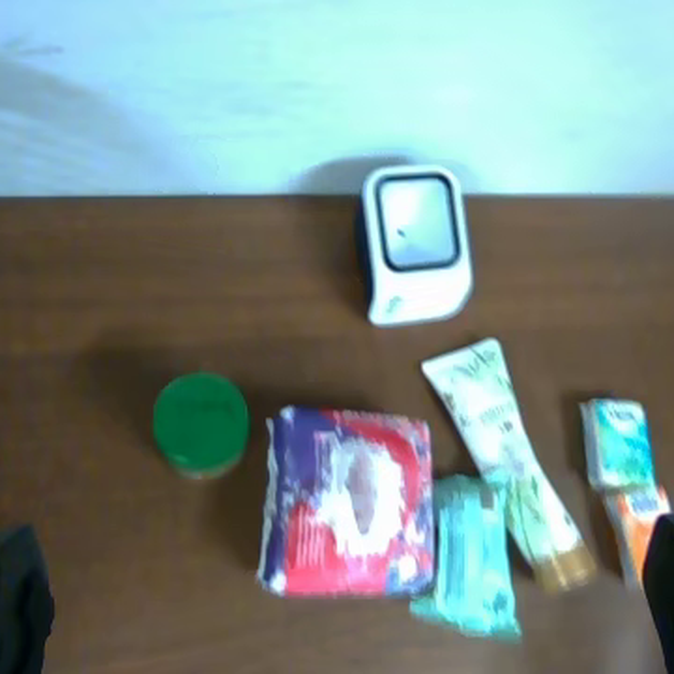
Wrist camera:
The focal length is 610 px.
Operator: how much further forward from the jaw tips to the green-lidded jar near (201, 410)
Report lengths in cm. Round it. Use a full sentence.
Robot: In the gripper's forward direction, the gap from the tips to the green-lidded jar near (201, 410) measures 29 cm.
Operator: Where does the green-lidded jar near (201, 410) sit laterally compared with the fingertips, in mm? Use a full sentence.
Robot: Measured sideways from the fingers, the position of the green-lidded jar near (201, 410) is 106 mm to the left.
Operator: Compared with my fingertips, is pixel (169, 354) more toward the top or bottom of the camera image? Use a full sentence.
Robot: Pixel (169, 354) is closer to the top edge than the fingertips.
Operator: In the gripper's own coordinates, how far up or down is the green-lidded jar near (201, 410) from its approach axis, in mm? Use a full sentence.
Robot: The TCP, moving up or down in the gripper's own frame to center on the green-lidded jar near (201, 410), needs to go 163 mm down.
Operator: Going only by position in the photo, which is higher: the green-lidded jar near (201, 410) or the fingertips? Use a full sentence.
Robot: The green-lidded jar near (201, 410) is higher in the photo.
